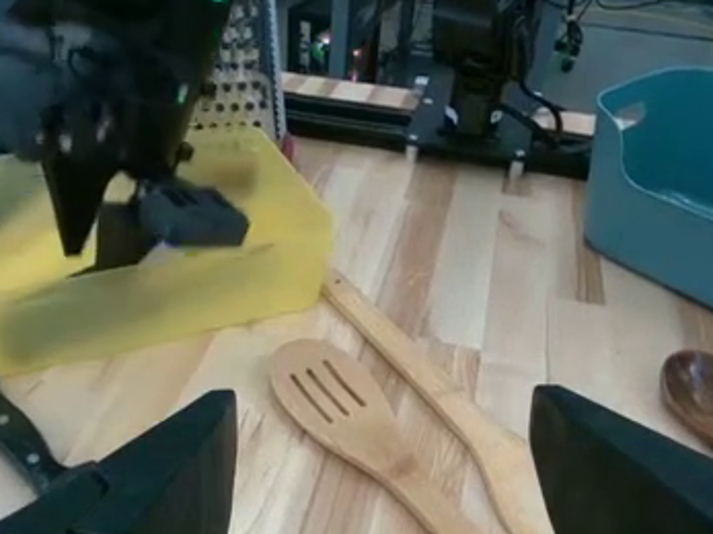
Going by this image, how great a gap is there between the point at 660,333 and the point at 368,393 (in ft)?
0.756

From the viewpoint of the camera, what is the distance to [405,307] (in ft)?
1.622

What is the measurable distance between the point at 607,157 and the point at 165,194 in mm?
347

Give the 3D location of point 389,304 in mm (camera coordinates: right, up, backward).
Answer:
(24, -29, -496)

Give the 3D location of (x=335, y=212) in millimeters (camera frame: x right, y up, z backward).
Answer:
(-19, 48, -603)

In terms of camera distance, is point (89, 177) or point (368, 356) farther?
point (368, 356)

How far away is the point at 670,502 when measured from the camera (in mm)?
71

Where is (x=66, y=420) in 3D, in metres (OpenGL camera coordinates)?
(-0.171, -0.090, -0.381)

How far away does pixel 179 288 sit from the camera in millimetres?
421

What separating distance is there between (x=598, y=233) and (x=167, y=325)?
357 mm

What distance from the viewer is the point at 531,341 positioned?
47.2 centimetres

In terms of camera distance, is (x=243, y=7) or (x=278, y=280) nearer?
(x=278, y=280)

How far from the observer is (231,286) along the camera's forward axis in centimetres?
43.9

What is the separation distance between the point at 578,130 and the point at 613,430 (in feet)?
2.411

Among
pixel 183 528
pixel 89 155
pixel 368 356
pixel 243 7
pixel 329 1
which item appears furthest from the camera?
pixel 329 1

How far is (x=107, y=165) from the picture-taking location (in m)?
0.365

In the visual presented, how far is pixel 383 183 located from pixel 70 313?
13.52 inches

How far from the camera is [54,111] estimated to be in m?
0.332

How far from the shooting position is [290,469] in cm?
36.4

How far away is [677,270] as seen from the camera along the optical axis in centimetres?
51.9

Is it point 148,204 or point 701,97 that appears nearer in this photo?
point 148,204

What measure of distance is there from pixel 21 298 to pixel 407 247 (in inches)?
11.91

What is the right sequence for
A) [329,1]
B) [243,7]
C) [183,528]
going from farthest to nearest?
[329,1], [243,7], [183,528]
